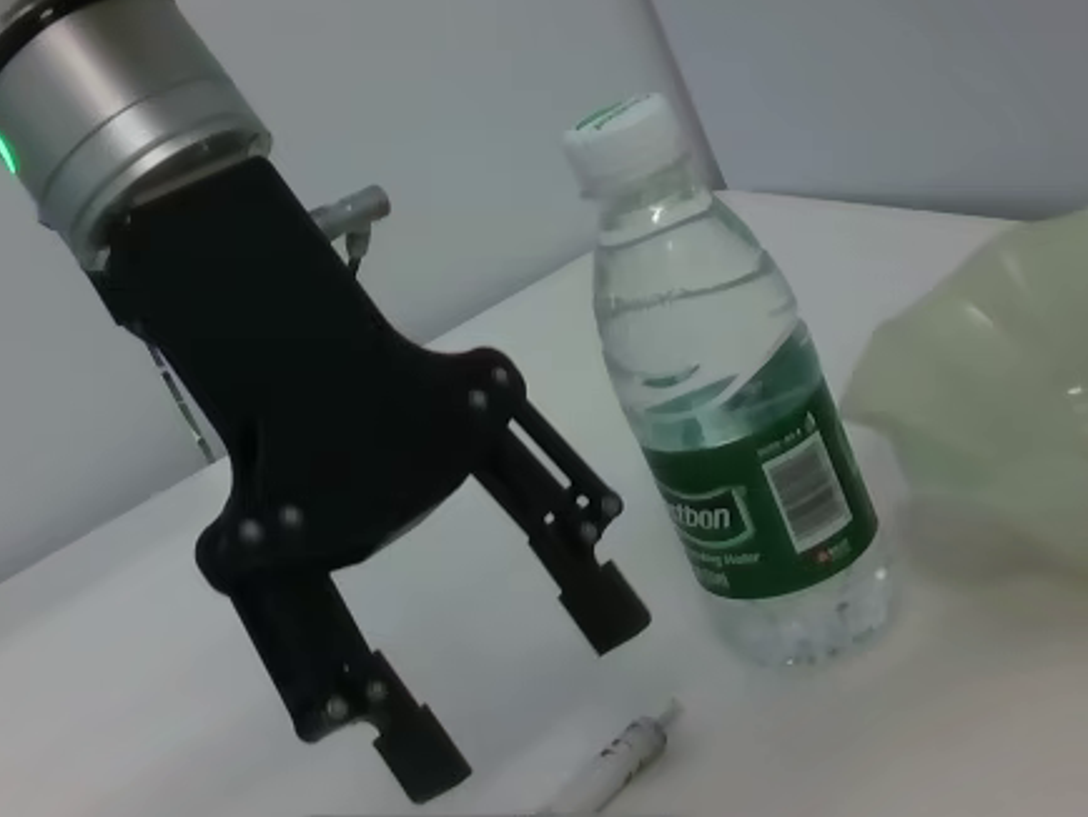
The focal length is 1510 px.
(1) Estimate the bottle's real width, not how big it looks in the image.
Solution: about 58 millimeters
(2) Please tell me how long the bottle is.
Solution: about 178 millimeters
(3) I'd like the distance from the camera to the bottle.
Solution: about 437 millimeters
(4) Measure how far the pen at column 565, row 810 and the bottle at column 735, row 457 are from each other.
Solution: about 112 millimeters
(5) Along the viewing direction, how far away is the pen?
Solution: about 436 millimeters
